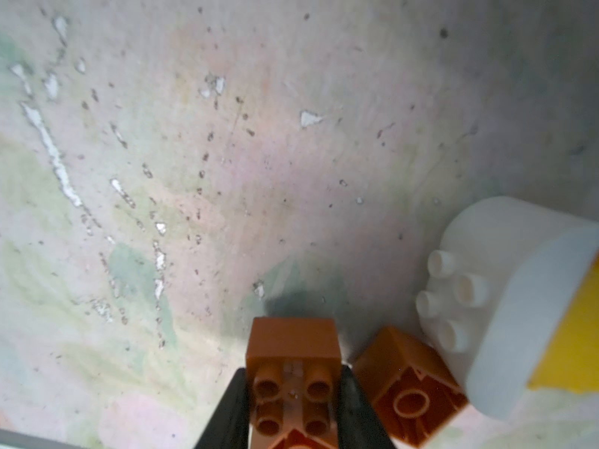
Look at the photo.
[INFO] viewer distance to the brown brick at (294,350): 0.083 meters.
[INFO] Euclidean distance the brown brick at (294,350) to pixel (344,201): 0.051 meters.
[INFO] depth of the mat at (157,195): 0.089 meters.
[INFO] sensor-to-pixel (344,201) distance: 0.093 meters.
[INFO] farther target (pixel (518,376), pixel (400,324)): Pixel (400,324).
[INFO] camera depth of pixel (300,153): 0.087 meters.
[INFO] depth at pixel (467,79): 0.083 meters.
